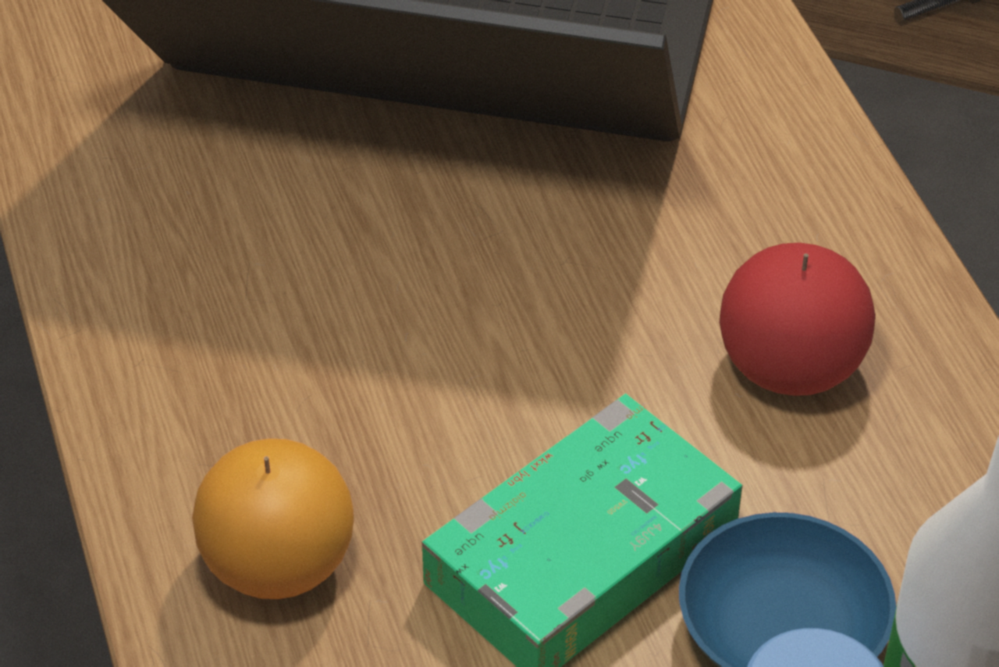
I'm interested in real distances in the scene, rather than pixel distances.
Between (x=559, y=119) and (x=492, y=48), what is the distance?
0.475 ft

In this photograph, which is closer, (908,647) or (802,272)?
(908,647)

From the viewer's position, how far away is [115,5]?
1270 millimetres

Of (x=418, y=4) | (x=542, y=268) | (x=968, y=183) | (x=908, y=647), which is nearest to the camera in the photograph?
(x=908, y=647)

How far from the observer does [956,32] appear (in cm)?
269.1

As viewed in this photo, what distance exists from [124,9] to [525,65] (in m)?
0.228

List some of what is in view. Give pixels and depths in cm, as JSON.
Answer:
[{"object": "bowl", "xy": [782, 586], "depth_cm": 113.3}]

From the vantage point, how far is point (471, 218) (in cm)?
131.2

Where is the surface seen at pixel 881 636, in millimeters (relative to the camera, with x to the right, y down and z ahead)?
(182, 144, 1090)

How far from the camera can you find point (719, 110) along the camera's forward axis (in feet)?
4.508

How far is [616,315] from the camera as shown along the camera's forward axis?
1261 mm

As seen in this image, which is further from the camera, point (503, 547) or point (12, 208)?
point (12, 208)

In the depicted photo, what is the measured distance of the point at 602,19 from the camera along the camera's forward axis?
1413 mm

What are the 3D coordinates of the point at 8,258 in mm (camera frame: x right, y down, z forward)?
(-276, -42, 1293)

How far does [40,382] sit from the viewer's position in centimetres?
123.1

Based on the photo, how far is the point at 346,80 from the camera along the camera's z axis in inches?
53.28

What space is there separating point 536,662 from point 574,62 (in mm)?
327

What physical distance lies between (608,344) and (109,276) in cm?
28.2
